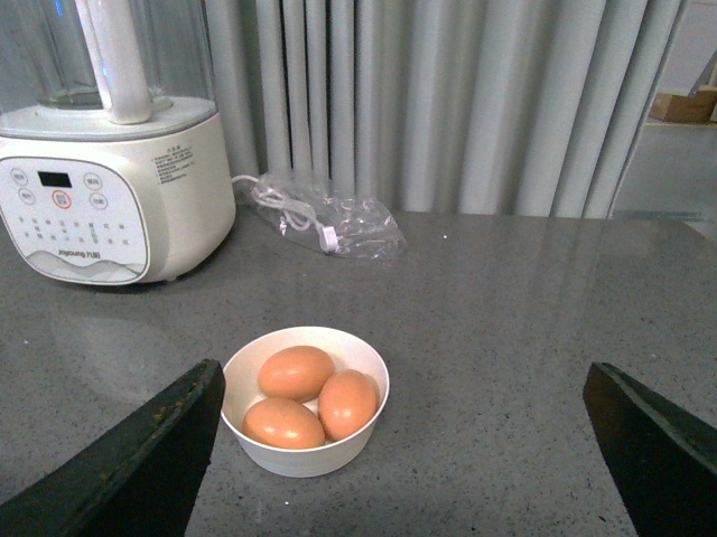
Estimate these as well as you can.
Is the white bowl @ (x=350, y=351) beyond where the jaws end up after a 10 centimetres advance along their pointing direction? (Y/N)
Y.
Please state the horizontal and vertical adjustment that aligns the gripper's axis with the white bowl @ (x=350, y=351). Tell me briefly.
Go 1.6 centimetres left and 16.2 centimetres down.
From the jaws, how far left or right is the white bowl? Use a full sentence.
For the fingers to line up with the white bowl, the hand should shift 1.6 centimetres left.
